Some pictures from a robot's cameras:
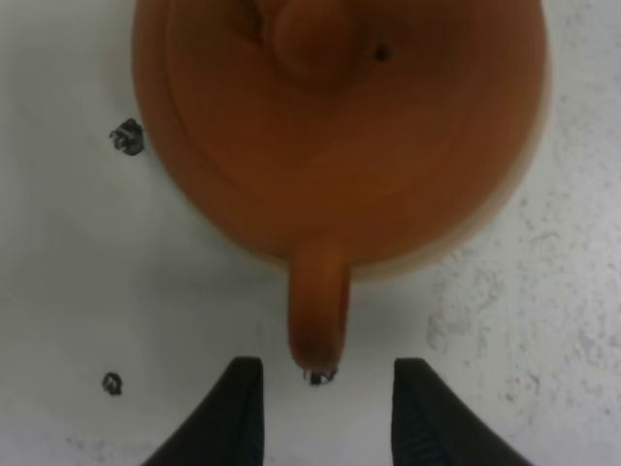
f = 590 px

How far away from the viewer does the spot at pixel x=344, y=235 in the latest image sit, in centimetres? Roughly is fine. 11 cm
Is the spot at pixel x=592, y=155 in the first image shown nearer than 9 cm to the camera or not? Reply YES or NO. NO
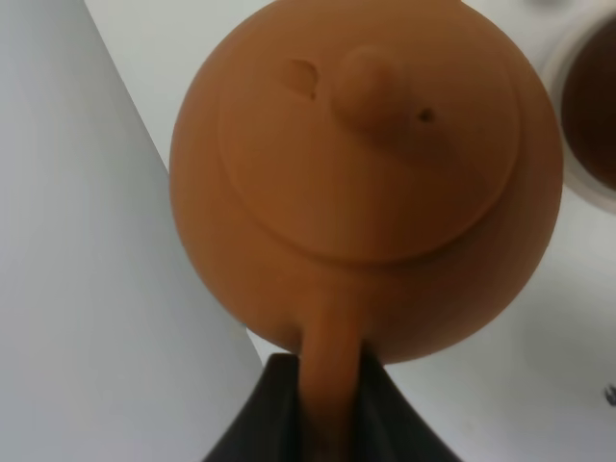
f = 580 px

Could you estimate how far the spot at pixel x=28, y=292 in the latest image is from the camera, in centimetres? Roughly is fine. 34 cm
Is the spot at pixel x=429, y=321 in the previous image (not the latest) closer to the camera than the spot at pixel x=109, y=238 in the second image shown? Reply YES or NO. YES
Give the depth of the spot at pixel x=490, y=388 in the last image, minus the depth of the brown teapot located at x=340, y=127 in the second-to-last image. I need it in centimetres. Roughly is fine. 15 cm
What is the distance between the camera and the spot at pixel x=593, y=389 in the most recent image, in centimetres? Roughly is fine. 22 cm
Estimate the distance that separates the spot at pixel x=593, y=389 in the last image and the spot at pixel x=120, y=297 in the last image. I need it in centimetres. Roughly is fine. 27 cm
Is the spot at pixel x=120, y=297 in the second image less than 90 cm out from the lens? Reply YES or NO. YES
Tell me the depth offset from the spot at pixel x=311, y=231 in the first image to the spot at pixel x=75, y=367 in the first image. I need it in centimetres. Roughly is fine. 7 cm
